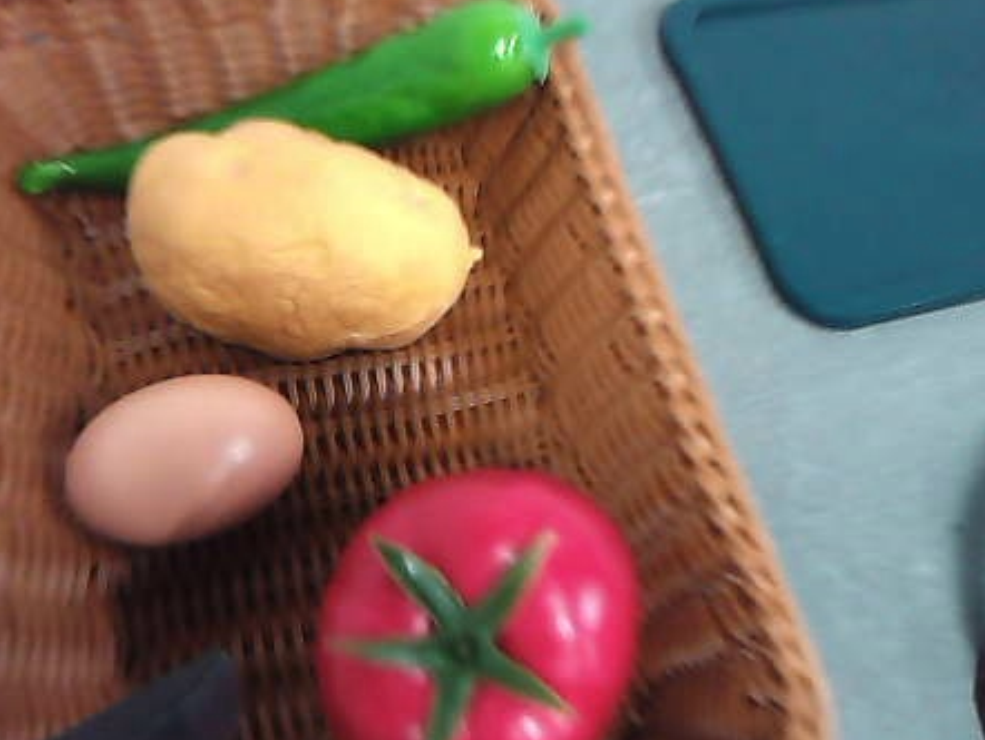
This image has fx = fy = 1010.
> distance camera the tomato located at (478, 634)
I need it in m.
~0.223 meters
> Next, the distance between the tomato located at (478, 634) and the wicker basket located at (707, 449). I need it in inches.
~3.3 inches
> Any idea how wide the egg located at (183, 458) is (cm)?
~4.2 centimeters
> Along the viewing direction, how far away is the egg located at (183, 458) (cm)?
~26.2 centimeters
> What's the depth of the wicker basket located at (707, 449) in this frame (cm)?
~27.2 centimeters
